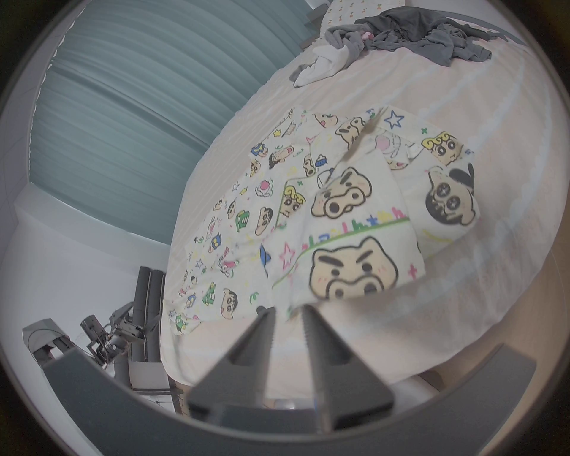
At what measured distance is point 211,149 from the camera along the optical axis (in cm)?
97.3

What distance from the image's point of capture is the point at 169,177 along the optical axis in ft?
4.551

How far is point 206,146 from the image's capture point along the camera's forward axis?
4.269 ft

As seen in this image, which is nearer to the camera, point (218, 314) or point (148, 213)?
point (218, 314)

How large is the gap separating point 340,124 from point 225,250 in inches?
11.73

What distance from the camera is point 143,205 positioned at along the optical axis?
1.484 meters

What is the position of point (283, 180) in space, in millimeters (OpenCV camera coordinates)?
(-1, -78, 246)

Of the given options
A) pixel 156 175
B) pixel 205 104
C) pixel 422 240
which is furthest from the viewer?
pixel 156 175

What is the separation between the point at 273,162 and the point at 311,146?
0.303 feet

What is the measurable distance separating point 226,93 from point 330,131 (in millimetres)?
1434

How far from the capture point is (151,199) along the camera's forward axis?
1.476 meters

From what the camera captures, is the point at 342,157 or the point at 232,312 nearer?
the point at 342,157

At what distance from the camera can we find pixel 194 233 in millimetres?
505

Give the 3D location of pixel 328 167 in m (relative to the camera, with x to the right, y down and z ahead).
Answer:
(0.058, -0.080, 0.189)

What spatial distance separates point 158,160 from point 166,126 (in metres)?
0.362

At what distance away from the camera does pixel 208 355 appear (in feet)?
0.743

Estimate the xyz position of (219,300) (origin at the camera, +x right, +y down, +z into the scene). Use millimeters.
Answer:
(-114, 125, 242)

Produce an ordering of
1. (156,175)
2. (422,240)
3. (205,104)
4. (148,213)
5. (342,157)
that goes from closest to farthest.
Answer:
(422,240) < (342,157) < (205,104) < (156,175) < (148,213)

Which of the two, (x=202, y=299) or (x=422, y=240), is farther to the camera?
(x=202, y=299)

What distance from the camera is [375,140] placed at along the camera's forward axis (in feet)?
0.538

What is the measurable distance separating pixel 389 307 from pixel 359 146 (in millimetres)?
188

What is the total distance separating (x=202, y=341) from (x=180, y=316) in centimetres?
10.9

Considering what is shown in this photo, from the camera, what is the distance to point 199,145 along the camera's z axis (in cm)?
127.1
